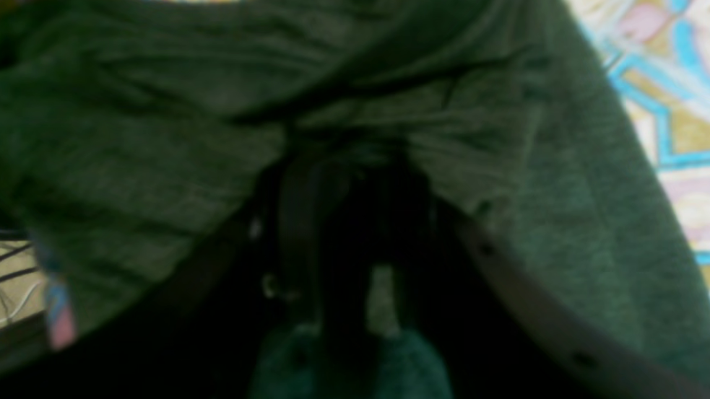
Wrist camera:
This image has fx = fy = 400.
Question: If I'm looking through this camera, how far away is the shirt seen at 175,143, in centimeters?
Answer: 12.5 centimeters

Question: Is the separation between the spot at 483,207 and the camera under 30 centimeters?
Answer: Yep

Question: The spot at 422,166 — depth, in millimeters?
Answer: 114 millimeters

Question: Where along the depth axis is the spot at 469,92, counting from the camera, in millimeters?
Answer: 114 millimeters

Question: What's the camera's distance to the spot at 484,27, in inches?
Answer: 4.4 inches

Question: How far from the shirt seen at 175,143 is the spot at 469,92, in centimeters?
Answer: 9.1 centimeters

